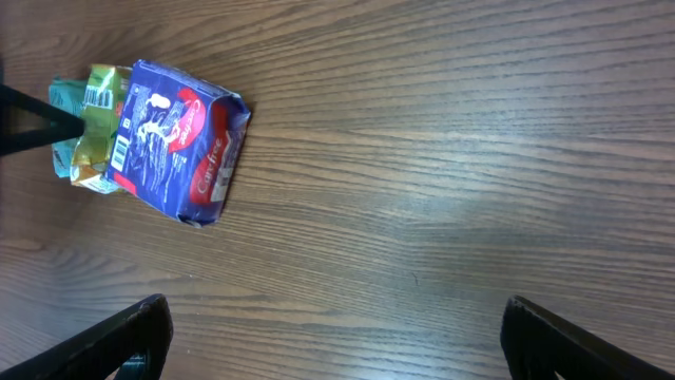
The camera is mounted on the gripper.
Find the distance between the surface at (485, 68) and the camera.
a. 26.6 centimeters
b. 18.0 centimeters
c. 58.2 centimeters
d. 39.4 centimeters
a.
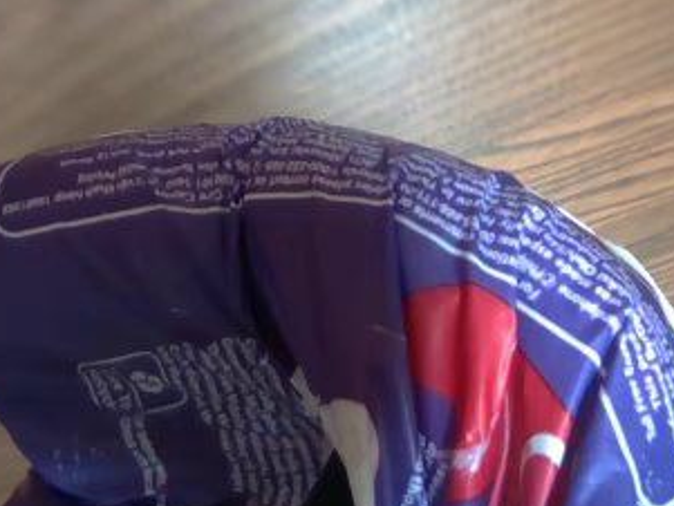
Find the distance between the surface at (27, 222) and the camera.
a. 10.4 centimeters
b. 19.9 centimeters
a.
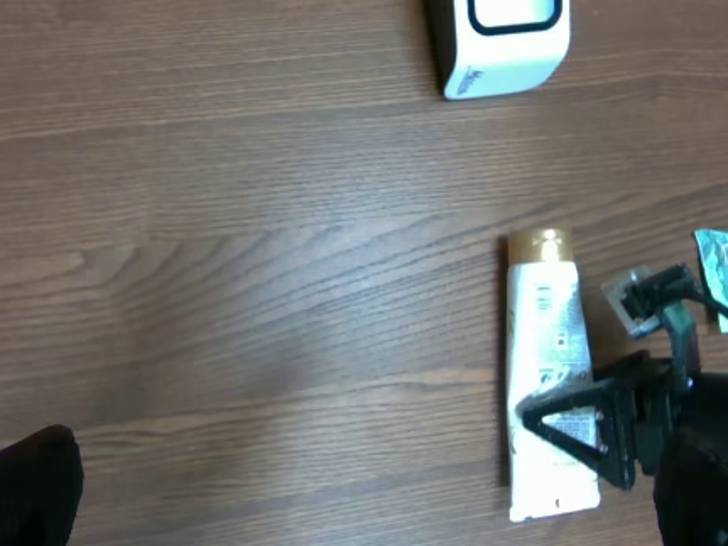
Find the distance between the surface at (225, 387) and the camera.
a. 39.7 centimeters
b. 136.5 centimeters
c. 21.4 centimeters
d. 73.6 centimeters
a.
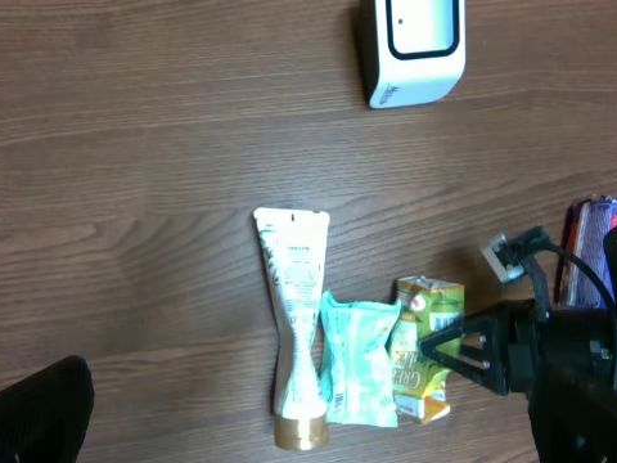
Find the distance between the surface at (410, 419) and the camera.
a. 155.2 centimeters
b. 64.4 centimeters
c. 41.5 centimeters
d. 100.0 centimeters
c.
